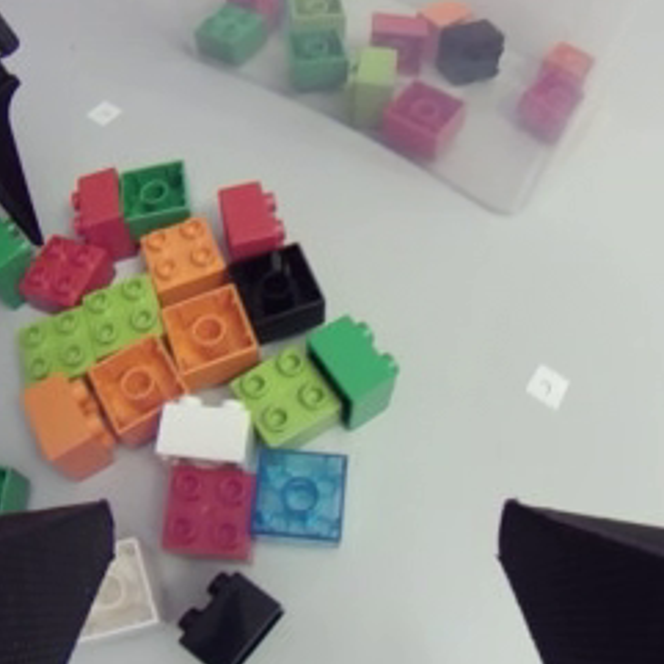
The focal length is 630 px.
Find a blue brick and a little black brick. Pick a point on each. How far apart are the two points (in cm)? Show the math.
Blue brick: at (298, 497), depth ≈ 21.8 cm
Little black brick: at (232, 621), depth ≈ 18.8 cm
Offset in the image plane ≈ 4.1 cm
Depth offset = 21.8 - 18.8 = 3.0 cm
Straight-line distance = √(offset in the image plane² + depth offset²) = √(4.1² + 3.0²) = 5.1 cm
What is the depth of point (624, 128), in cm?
32.8
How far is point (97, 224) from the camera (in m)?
0.26
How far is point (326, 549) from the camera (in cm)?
22.9
